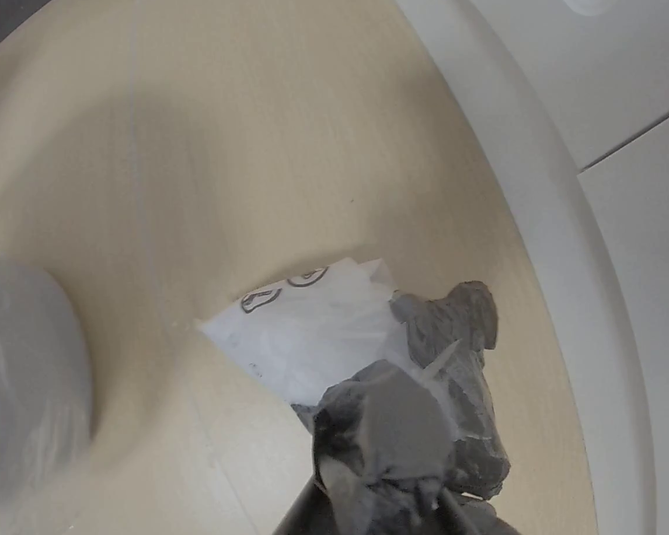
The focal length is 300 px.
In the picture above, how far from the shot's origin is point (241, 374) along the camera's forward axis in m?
0.194

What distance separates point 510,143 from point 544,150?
3.5cm

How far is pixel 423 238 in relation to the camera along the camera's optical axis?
0.202 meters

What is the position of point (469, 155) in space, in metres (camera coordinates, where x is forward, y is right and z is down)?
(0.210, 0.102, -0.087)

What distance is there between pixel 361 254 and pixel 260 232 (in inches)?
2.79

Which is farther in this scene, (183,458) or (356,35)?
(356,35)

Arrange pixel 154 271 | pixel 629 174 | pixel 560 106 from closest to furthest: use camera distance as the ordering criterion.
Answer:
pixel 629 174 → pixel 560 106 → pixel 154 271

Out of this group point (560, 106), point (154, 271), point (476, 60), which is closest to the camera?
point (560, 106)

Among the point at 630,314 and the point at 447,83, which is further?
the point at 447,83

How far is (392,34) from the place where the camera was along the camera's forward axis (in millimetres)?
230

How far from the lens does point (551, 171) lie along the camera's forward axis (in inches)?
5.53

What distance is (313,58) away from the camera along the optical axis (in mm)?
228

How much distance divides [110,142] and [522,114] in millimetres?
321

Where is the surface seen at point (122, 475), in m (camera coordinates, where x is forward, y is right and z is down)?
(0.184, -0.174, 0.161)

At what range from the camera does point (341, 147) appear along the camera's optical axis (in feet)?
0.703

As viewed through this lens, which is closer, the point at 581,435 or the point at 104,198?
the point at 581,435

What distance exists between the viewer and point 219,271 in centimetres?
20.5

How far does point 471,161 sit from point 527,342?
0.142 meters

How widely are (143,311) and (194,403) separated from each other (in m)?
0.075

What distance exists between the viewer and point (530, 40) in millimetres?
108

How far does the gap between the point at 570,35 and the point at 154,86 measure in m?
0.308

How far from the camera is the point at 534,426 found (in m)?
0.178

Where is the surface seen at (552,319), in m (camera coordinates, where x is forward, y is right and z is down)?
(0.186, 0.160, 0.038)
